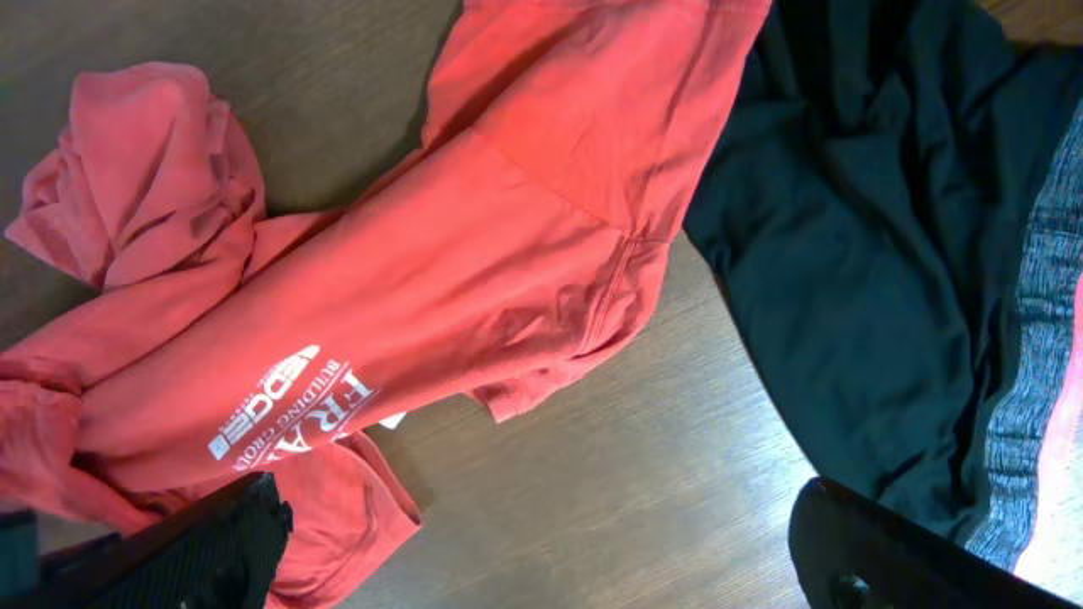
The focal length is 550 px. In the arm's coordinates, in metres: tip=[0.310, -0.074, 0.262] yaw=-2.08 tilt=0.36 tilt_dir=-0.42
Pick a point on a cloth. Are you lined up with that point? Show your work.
Cloth: at (471, 288)
Going straight down, the gripper lands at: (551, 331)
Gap right in the image ≈ -0.050 m
Gap up in the image ≈ 0.027 m
Image right, in the arm's axes = (cos(yaw), sin(yaw)) = (cos(-2.08), sin(-2.08)) = (-0.487, -0.873)
Image up, in the arm's axes = (-sin(yaw), cos(yaw)) = (0.873, -0.487)
Move = gap right × image right + gap up × image up = -0.050 × (-0.487, -0.873) + 0.027 × (0.873, -0.487) = (0.048, 0.031) m
Goal = tip + move = (0.310, -0.074) + (0.048, 0.031) = (0.358, -0.043) m
Length of the move = √(0.048² + 0.031²) = 0.057 m
Lined up (within 0.02 m)? 0.057 ≥ 0.02, so no
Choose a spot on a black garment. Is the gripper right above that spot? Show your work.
Black garment: at (855, 222)
Going straight down, the gripper lands at: (551, 331)
Gap right in the image ≈ 0.183 m
Gap up in the image ≈ 0.069 m
Image right, in the arm's axes = (cos(yaw), sin(yaw)) = (cos(-2.08), sin(-2.08)) = (-0.487, -0.873)
Image up, in the arm's axes = (-sin(yaw), cos(yaw)) = (0.873, -0.487)
Move = gap right × image right + gap up × image up = 0.183 × (-0.487, -0.873) + 0.069 × (0.873, -0.487) = (-0.029, -0.193) m
Goal = tip + move = (0.310, -0.074) + (-0.029, -0.193) = (0.281, -0.267) m
Length of the move = √((-0.029)² + (-0.193)²) = 0.195 m
Lined up (within 0.02 m)? 0.195 ≥ 0.02, so no
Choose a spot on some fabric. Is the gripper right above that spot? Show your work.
Fabric: at (1051, 271)
Going straight down, the gripper lands at: (551, 331)
Gap right in the image ≈ 0.308 m
Gap up in the image ≈ 0.040 m
Image right, in the arm's axes = (cos(yaw), sin(yaw)) = (cos(-2.08), sin(-2.08)) = (-0.487, -0.873)
Image up, in the arm's axes = (-sin(yaw), cos(yaw)) = (0.873, -0.487)
Move = gap right × image right + gap up × image up = 0.308 × (-0.487, -0.873) + 0.040 × (0.873, -0.487) = (-0.115, -0.288) m
Goal = tip + move = (0.310, -0.074) + (-0.115, -0.288) = (0.195, -0.362) m
Length of the move = √((-0.115)² + (-0.288)²) = 0.310 m
Lined up (within 0.02 m)? 0.310 ≥ 0.02, so no
